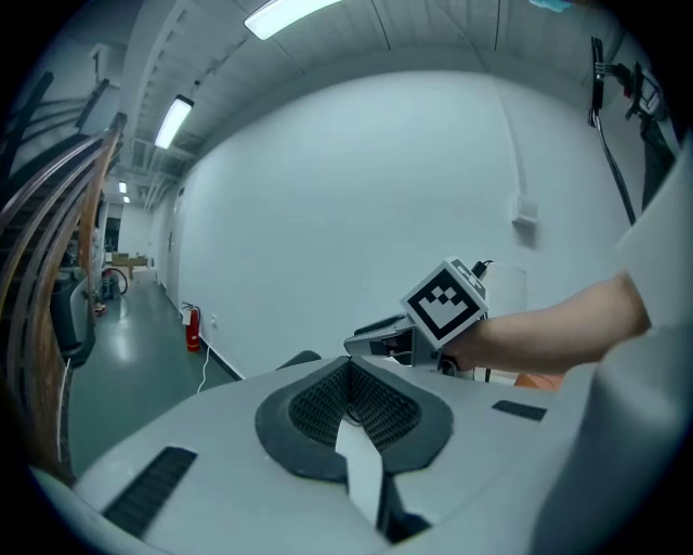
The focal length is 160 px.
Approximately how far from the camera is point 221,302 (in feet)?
3.41

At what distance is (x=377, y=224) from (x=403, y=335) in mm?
509

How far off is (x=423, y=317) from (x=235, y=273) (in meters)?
1.15

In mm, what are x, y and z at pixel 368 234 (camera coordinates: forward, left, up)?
(621, -81, 166)

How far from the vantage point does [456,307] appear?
0.439ft

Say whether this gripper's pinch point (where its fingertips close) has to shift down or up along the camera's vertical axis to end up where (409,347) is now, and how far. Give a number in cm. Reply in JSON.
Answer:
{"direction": "down", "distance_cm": 2.9}

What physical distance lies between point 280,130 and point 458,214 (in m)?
1.18

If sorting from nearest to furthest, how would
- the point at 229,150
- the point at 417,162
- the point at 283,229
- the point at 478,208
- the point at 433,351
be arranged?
the point at 433,351
the point at 478,208
the point at 417,162
the point at 283,229
the point at 229,150

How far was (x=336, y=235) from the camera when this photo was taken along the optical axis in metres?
0.67

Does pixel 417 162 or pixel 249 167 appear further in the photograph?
pixel 249 167

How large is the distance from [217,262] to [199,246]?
1.468 feet

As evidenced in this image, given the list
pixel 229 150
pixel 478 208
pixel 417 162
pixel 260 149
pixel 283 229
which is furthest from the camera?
pixel 229 150

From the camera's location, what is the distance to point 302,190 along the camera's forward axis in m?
0.74

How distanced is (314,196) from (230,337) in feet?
3.69

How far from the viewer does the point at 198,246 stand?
1.22m

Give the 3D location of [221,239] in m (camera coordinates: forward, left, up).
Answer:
(1.042, 0.958, 0.290)

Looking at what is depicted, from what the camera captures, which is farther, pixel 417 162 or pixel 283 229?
pixel 283 229

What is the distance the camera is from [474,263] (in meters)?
0.48

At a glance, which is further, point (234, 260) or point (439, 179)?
point (234, 260)

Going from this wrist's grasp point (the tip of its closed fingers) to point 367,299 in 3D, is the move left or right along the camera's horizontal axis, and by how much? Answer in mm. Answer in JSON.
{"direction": "right", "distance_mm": 69}

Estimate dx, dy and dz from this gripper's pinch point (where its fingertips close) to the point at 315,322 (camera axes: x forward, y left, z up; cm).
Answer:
(60.3, 15.3, -15.1)

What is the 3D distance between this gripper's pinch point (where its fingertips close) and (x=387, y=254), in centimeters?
52.5

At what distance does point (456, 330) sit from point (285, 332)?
81.1cm

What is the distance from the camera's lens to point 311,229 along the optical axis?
0.72 metres

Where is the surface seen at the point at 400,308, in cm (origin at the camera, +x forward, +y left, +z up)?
(57.9, -19.2, -11.5)

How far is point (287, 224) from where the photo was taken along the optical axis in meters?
0.78

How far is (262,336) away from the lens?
2.814 feet
